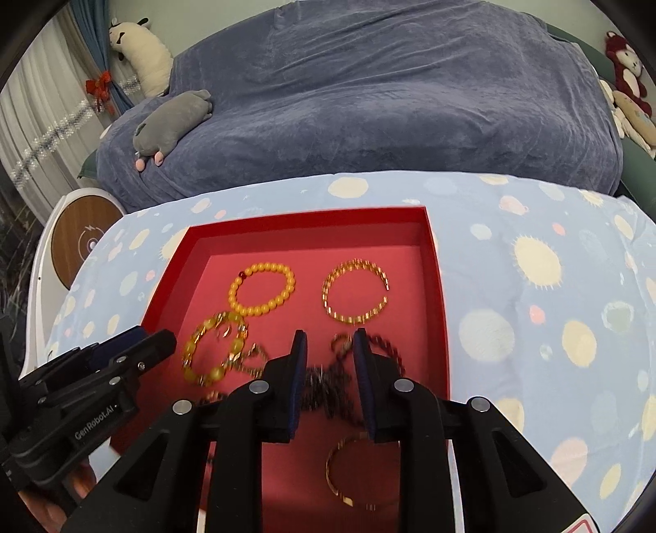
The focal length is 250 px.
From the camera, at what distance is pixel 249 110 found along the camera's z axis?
83.8 centimetres

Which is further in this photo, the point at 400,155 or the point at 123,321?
the point at 400,155

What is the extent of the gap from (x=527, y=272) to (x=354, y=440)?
0.680ft

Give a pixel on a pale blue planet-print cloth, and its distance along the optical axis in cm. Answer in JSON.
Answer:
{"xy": [533, 328], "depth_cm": 15.6}

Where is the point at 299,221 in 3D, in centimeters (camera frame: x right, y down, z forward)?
(-2.7, -4.9, 22.2)

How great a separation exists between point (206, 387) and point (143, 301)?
0.559 feet

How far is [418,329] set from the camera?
182 mm

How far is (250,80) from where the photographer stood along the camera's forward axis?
2.882ft

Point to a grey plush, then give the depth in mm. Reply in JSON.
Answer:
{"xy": [172, 115], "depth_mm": 757}

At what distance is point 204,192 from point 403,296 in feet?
2.780

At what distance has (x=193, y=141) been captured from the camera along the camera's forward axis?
0.759 meters

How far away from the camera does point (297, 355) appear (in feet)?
0.317

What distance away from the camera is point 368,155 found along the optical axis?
0.653 m

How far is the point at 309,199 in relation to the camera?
0.306m

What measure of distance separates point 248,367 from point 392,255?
0.519ft

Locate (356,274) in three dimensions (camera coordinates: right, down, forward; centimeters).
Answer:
(2.3, -0.2, 22.3)

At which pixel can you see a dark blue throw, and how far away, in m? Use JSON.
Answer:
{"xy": [389, 103], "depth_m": 0.594}

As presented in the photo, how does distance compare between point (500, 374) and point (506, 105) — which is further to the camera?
point (506, 105)

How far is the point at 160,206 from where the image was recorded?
0.419 meters

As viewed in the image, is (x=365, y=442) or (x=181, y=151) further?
(x=181, y=151)

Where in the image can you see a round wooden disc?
(85,241)
